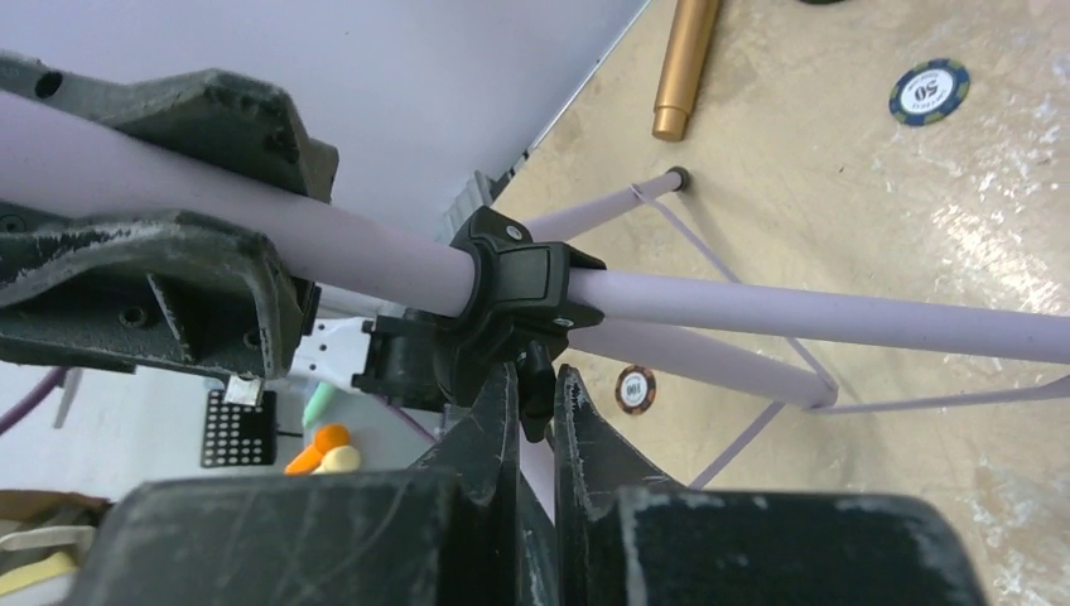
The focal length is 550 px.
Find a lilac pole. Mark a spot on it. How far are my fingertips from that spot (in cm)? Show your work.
Where the fingertips would meet: pixel (538, 407), depth ≈ 14.8 cm
Lilac pole: pixel (640, 297), depth ≈ 14.4 cm
Forward = object depth - fingertip depth = 14.4 - 14.8 = -0.4 cm
Right of the fingertips ≈ 2.7 cm
Down from the fingertips ≈ -3.0 cm
Distance = √(forward² + right² + down²) = √((-0.4)² + 2.7² + (-3.0)²) = 4.1 cm
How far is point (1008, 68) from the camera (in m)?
0.29
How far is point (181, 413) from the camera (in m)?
2.25
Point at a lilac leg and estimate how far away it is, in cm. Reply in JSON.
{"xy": [80, 171], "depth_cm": 10.2}
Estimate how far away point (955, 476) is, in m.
0.27
